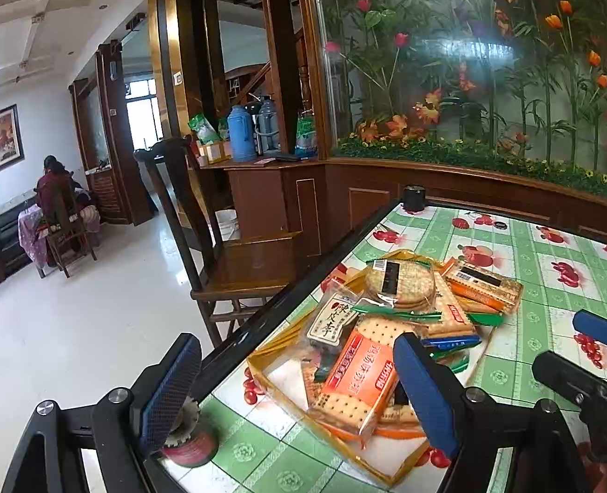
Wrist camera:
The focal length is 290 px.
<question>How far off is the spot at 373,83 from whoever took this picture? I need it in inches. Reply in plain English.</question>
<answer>The spot at 373,83 lies at roughly 49.5 inches from the camera.</answer>
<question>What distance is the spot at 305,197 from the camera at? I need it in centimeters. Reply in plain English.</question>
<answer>Measured from the camera, the spot at 305,197 is 159.4 centimeters away.</answer>
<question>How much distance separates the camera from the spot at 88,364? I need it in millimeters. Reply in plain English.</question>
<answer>The camera is separated from the spot at 88,364 by 1197 millimeters.</answer>
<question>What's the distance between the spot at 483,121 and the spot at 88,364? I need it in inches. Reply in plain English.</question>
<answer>The distance from the spot at 483,121 to the spot at 88,364 is 96.4 inches.</answer>
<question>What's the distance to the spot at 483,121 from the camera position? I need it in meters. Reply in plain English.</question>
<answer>Relative to the camera, the spot at 483,121 sits at a depth of 1.067 meters.</answer>
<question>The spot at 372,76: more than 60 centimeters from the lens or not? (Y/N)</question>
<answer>Y</answer>
